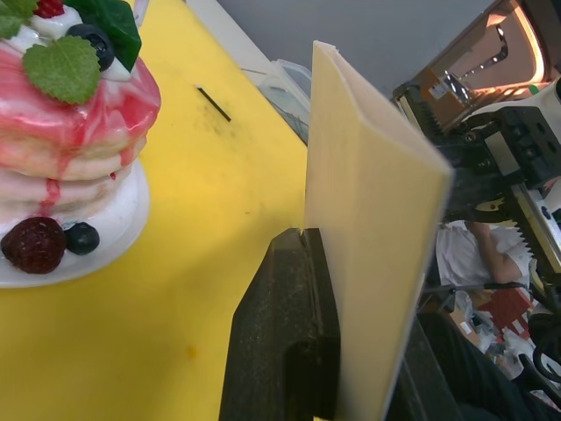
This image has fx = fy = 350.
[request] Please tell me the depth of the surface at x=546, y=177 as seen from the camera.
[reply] 5.6 in
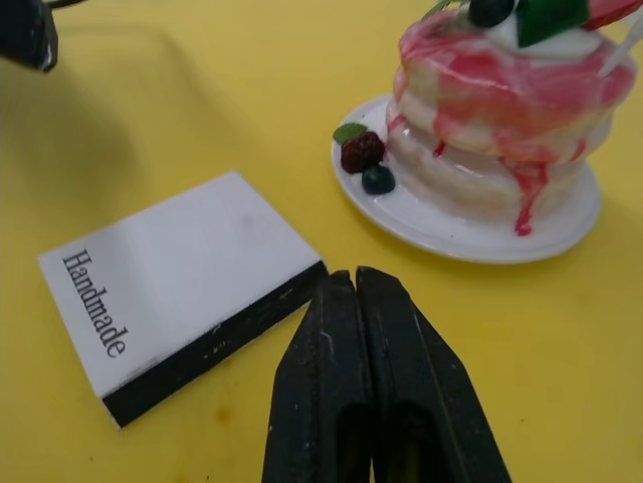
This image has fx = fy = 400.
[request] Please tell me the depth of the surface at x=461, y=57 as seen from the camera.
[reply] 5.2 in
